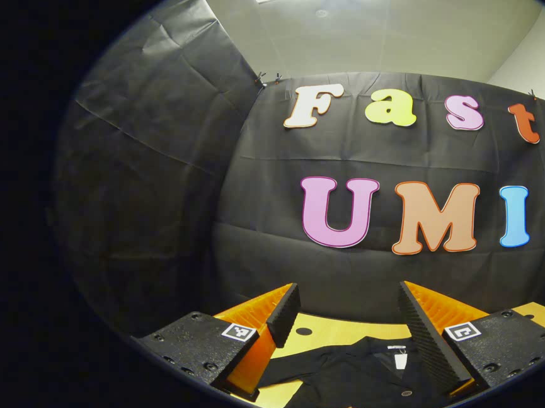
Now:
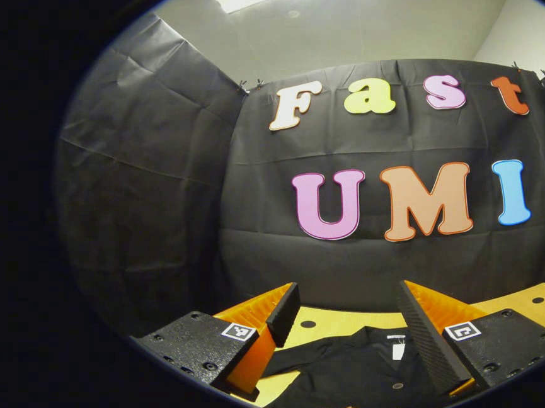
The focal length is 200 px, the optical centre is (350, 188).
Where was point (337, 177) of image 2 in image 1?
[350, 184]
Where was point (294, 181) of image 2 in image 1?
[304, 182]
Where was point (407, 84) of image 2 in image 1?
[429, 100]
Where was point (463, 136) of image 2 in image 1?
[477, 159]
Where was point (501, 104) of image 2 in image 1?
[515, 131]
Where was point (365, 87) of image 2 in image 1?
[387, 98]
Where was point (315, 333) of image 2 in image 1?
[314, 341]
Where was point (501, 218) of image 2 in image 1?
[502, 240]
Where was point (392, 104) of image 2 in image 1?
[413, 118]
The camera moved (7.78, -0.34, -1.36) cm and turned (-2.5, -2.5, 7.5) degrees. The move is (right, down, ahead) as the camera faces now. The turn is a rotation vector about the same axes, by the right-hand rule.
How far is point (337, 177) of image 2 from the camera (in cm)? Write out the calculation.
In image 1: (350, 184)
Lens distortion: small
With the camera's turn undone = (350, 184) rotated by (2.5, 2.5, -7.5) degrees = (358, 175)
Shift in x = 358 - 337 = 21 px
Pixels from centre = 358 - 350 = 8 px
Depth = (focal length * move right - pixels from centre * move ahead) / shift = (200 * 7.78 - 8 * (-1.36)) / 21 = (1556 - (-10.88)) / 21 = 1566.88 / 21 = 74.6 cm
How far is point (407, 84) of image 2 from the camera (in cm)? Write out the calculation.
In image 1: (429, 100)
Lens distortion: too large to triangulate
Estimated depth ~ 76.2 cm
